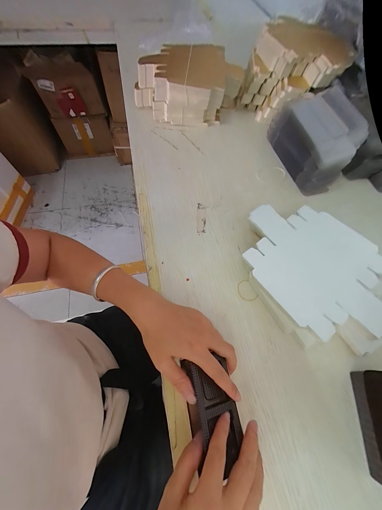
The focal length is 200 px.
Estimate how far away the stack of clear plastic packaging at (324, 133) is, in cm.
42.1
